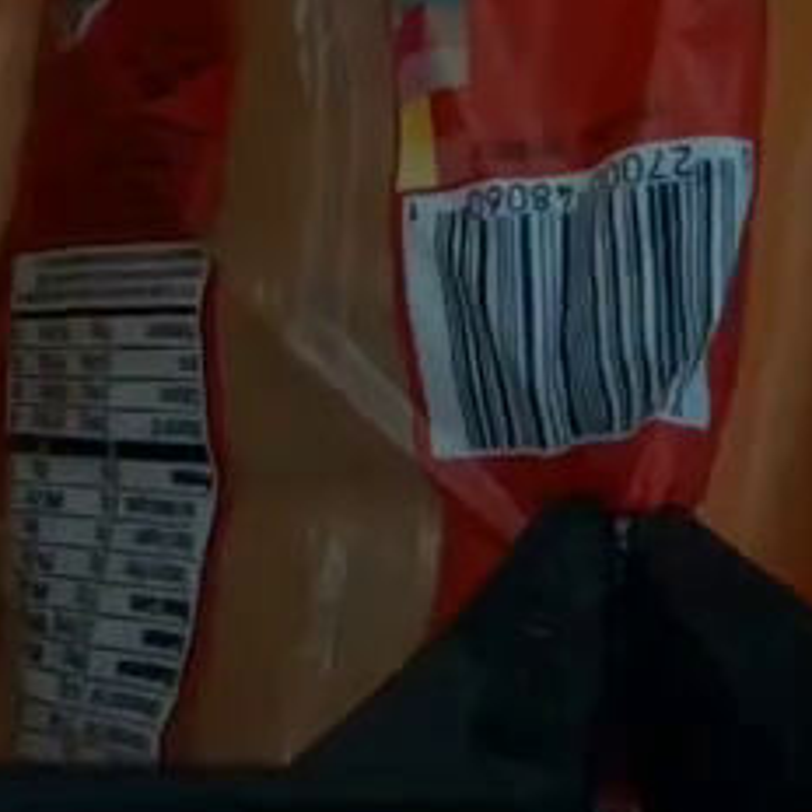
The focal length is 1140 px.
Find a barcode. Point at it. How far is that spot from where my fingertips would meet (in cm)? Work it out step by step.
Where the fingertips would meet: pixel (628, 556), depth ~ 11.0 cm
Barcode: pixel (565, 264), depth ~ 10.8 cm
Ahead = object depth - fingertip depth = 10.8 - 11.0 = -0.2 cm
Right of the fingertips ~ -0.6 cm
Down from the fingertips ~ -2.8 cm
Total distance = sqrt(ahead**2 + right**2 + down**2) = sqrt((-0.2)**2 + (-0.6)**2 + (-2.8)**2) = 2.9 cm
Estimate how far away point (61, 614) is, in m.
0.138
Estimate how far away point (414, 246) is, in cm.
11.3
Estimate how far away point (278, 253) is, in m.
0.124
